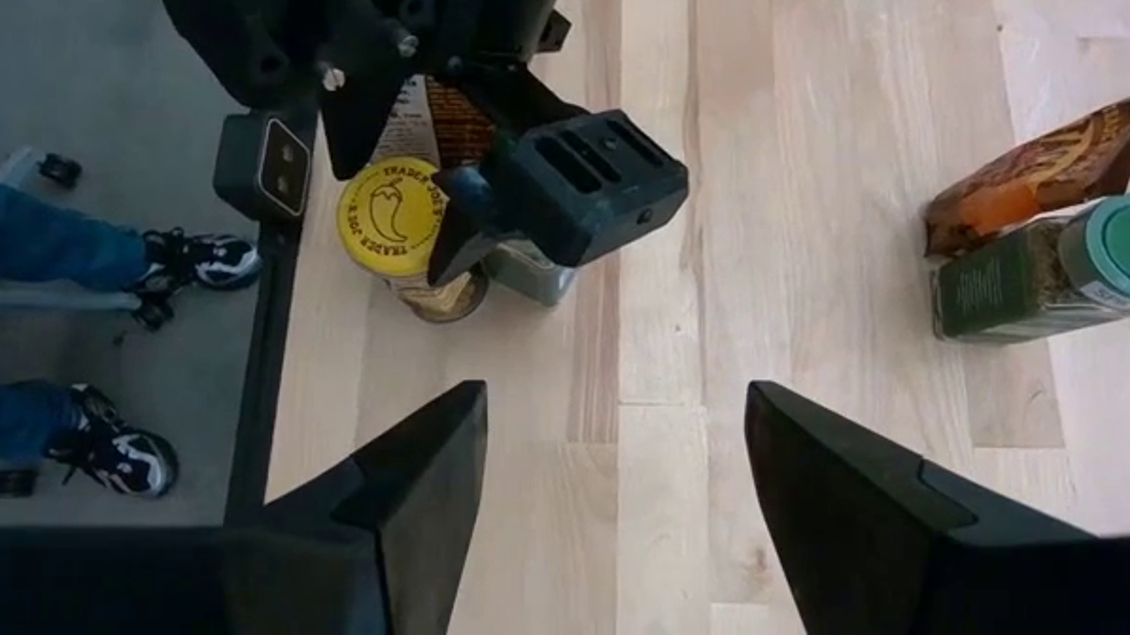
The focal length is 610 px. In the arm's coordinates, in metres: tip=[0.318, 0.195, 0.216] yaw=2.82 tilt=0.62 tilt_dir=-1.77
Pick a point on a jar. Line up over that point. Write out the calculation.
Jar: at (1066, 274)
Spot straight below the gripper: (615, 439)
Gap right in the image ≈ 0.183 m
Gap up in the image ≈ 0.061 m
Image right, in the arm's axes = (cos(yaw), sin(yaw)) = (cos(2.82), sin(2.82)) = (-0.949, 0.316)
Image up, in the arm's axes = (-sin(yaw), cos(yaw)) = (-0.316, -0.949)
Move = gap right × image right + gap up × image up = 0.183 × (-0.949, 0.316) + 0.061 × (-0.316, -0.949) = (-0.193, 0.000) m
New position = tip + move = (0.318, 0.195) + (-0.193, 0.000) = (0.125, 0.195) m
Distance to move = √((-0.193)² + 0.000²) = 0.193 m
Already lined up (within 0.02 m)? 0.193 ≥ 0.02, so no
